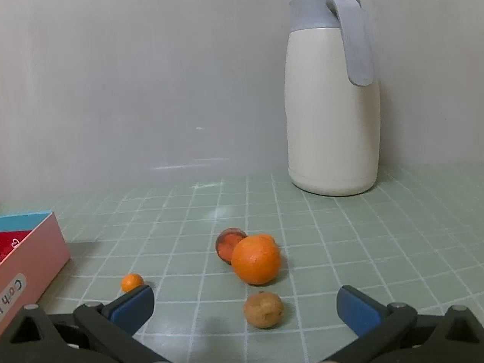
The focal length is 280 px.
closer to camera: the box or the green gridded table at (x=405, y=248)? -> the box
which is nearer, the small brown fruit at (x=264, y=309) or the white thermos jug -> the small brown fruit
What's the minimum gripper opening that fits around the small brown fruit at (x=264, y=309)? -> 1.0in
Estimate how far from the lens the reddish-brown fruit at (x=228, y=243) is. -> 9.3in
